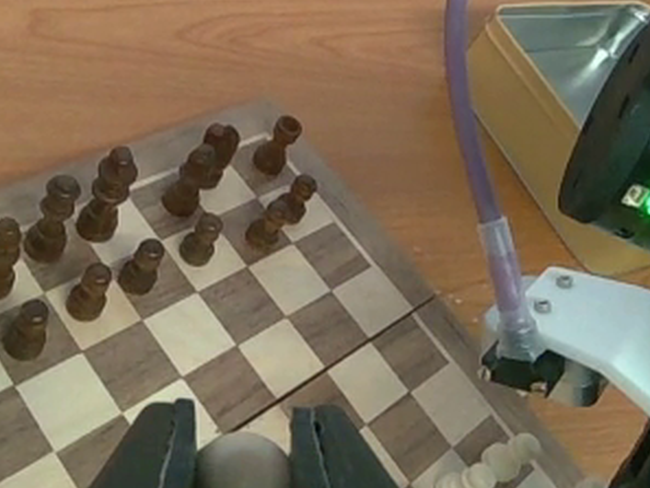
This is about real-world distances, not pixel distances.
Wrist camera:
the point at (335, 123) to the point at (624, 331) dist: 26.9 cm
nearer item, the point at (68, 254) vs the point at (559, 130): the point at (68, 254)
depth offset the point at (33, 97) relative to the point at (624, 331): 14.2 cm
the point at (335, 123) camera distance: 52.4 cm
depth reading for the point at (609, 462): 46.9 cm
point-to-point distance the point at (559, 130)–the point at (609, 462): 19.4 cm
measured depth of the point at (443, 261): 49.8 cm
